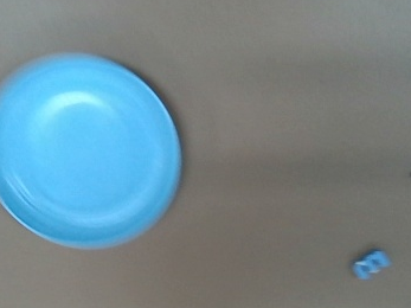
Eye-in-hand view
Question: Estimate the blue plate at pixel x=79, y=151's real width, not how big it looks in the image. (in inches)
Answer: 8.1

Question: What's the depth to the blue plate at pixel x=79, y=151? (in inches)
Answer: 19.2

